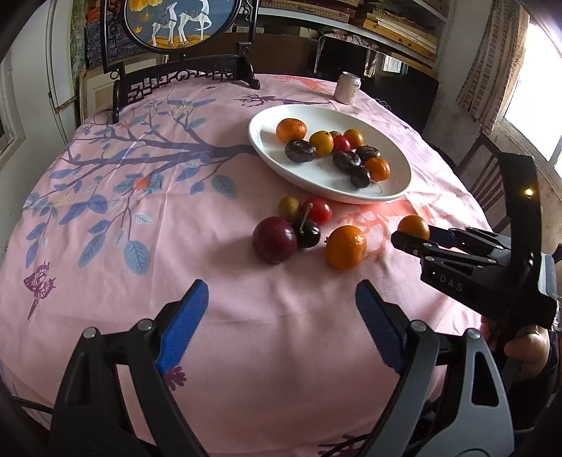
Operator: please estimate depth for the fruit located at (x=415, y=227)
[centimetres]
Robot: 18.4 centimetres
Operator: please estimate depth for the surface at (x=239, y=87)
[centimetres]
Robot: 49.1 centimetres
Operator: please estimate depth for the surface at (x=272, y=378)
[centimetres]
Robot: 12.8 centimetres
Operator: please estimate depth for the surface at (x=383, y=388)
[centimetres]
Robot: 12.4 centimetres
Operator: please estimate depth for the surface at (x=226, y=148)
[centimetres]
Robot: 29.3 centimetres
